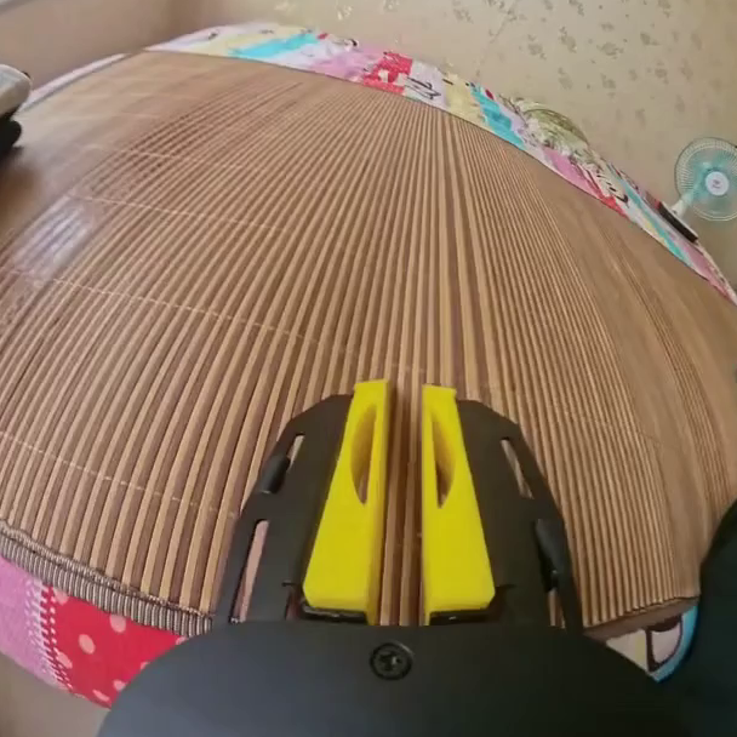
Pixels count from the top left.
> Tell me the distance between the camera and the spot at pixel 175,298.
I'd say 179 mm.
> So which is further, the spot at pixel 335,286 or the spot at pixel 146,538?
That's the spot at pixel 335,286.
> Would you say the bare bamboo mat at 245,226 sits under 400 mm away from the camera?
Yes
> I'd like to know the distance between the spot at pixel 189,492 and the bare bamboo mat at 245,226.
The distance is about 185 mm.
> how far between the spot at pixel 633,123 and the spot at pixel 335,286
Straight line: 1743 mm.
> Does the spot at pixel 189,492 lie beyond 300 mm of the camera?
No
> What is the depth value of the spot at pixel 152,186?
234 mm from the camera.
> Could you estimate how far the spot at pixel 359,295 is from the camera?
Maybe 218 mm.
